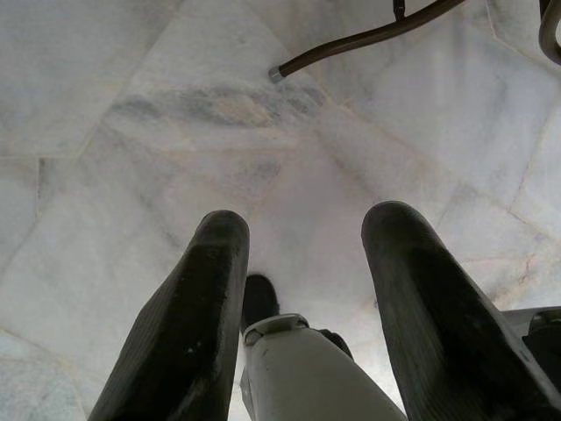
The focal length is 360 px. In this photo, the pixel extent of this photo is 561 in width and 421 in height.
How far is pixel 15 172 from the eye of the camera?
0.61 meters

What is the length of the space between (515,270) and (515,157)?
22.0 centimetres

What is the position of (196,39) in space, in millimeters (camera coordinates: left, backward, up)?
(161, -649, 320)

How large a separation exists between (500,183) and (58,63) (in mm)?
855

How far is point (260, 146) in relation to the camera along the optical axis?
0.64 m

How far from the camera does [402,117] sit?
672mm

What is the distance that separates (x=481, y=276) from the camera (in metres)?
0.67

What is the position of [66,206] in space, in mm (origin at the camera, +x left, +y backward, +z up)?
(380, -613, 11)

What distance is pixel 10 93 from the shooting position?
620 mm

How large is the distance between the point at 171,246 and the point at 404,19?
52.0 centimetres

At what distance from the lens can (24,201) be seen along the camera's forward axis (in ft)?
2.00

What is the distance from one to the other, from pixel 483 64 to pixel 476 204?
0.28m

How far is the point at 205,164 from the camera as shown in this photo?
635 millimetres

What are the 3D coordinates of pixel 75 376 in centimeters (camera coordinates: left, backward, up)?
(35.0, -59.3, -27.5)

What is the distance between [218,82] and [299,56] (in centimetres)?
15.6

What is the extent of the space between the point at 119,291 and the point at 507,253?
0.72 metres

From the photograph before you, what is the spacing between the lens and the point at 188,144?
0.64 metres

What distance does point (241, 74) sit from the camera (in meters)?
0.65
